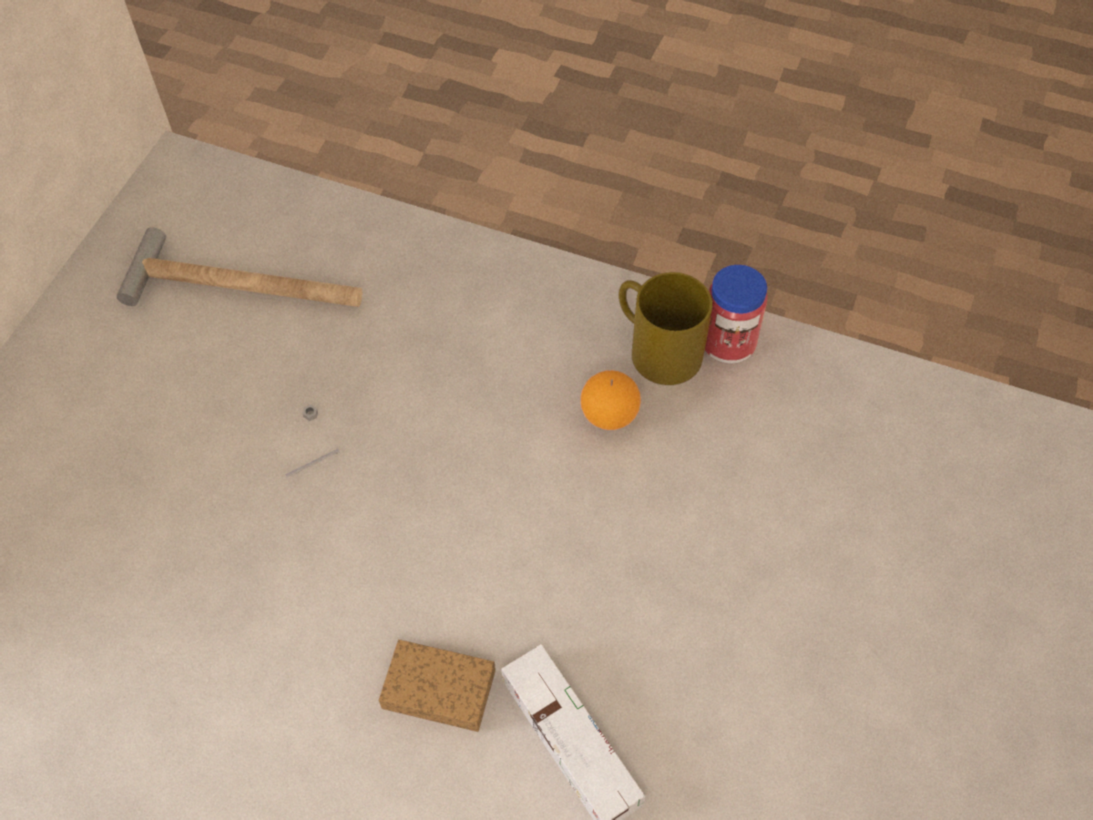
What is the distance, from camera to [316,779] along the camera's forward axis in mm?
1276

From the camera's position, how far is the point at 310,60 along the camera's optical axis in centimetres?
313.3

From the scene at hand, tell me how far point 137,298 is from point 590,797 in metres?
0.85

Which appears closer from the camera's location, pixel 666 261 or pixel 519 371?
pixel 519 371

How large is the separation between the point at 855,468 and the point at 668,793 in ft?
1.46

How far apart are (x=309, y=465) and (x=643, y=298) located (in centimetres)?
44.3

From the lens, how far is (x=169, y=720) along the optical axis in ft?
4.30

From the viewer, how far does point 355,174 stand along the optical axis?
9.612ft

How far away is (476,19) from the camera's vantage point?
10.524 ft

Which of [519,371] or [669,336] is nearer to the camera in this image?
[669,336]

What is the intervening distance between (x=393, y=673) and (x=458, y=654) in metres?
0.07

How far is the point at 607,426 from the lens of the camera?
57.52 inches

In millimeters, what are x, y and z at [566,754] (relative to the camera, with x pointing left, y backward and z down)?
(-21, -1249, 345)

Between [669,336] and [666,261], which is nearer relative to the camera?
[669,336]

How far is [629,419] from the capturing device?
4.792ft

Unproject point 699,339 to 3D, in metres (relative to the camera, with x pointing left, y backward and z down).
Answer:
(-0.179, -1.463, -0.083)

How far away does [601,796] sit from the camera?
122.7 cm
